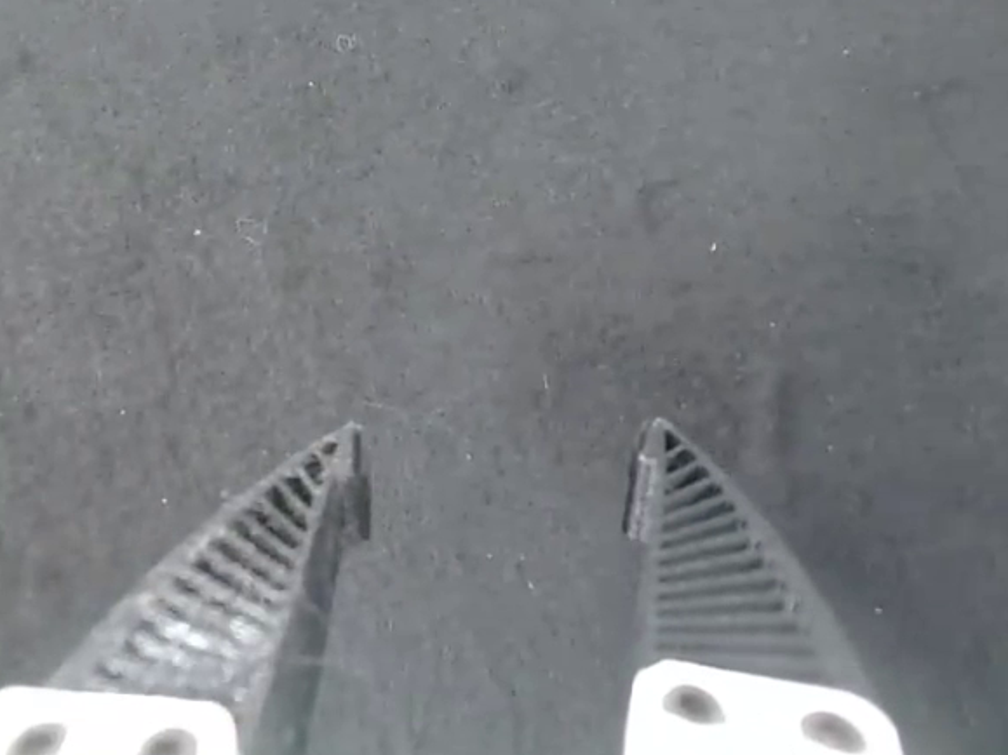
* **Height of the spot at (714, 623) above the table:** 2.9 in
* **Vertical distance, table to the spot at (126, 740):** 3.9 in
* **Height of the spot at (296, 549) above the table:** 2.8 in
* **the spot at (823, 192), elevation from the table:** 0.0 in
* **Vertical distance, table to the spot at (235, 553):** 3.0 in
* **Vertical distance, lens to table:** 6.8 in
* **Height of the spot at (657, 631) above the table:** 3.0 in
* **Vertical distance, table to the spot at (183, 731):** 3.9 in
